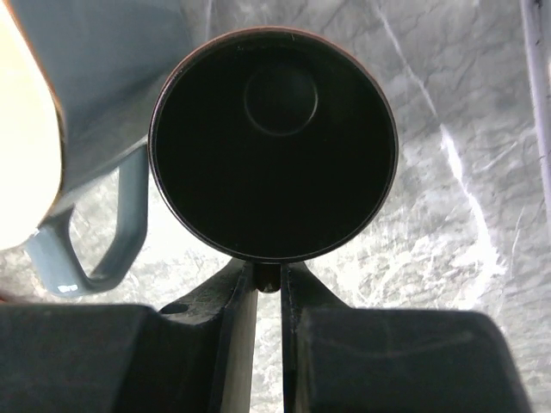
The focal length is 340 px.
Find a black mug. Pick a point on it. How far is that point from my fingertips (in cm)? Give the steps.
Where the fingertips would meet: at (270, 246), depth: about 14.9 cm
Black mug: at (274, 144), depth: about 14.1 cm
Ahead = object depth - fingertip depth = 14.1 - 14.9 = -0.8 cm
Right of the fingertips: about 0.2 cm
Down from the fingertips: about -4.4 cm
Total distance = sqrt(ahead^2 + right^2 + down^2) = sqrt((-0.8)^2 + 0.2^2 + (-4.4)^2) = 4.5 cm
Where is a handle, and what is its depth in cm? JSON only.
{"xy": [50, 249], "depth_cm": 10.3}
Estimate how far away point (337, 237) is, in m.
0.104
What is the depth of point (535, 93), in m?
0.154
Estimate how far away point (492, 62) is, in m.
0.150
